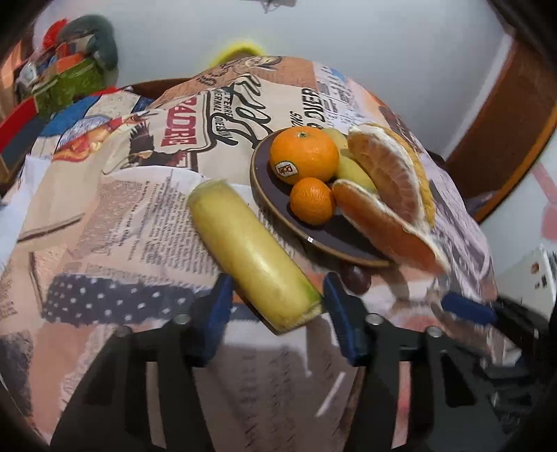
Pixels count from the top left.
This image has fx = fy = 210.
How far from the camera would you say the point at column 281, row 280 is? It's about 11.2 centimetres away.
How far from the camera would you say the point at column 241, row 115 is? It's about 28.9 centimetres away.
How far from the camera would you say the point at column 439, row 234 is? It's about 20.8 centimetres away.
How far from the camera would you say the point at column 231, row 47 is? It's about 94.4 centimetres away.
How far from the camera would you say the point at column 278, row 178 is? It's about 18.5 centimetres away.
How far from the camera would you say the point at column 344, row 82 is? It's about 48.5 centimetres away.
